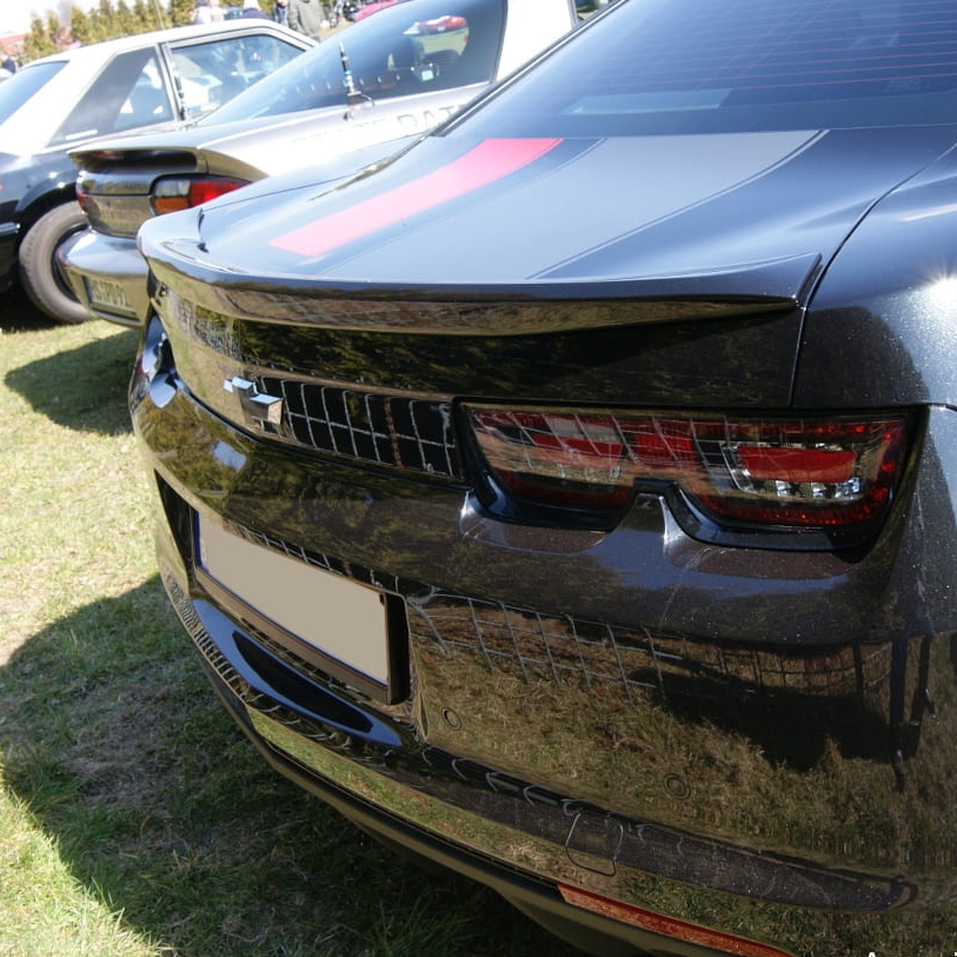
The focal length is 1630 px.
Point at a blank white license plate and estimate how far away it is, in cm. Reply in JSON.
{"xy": [301, 602], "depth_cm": 212.9}
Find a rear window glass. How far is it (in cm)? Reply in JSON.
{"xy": [870, 11], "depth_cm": 229.4}
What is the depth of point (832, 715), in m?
1.63
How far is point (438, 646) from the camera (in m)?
1.90
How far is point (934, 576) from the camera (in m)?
1.59
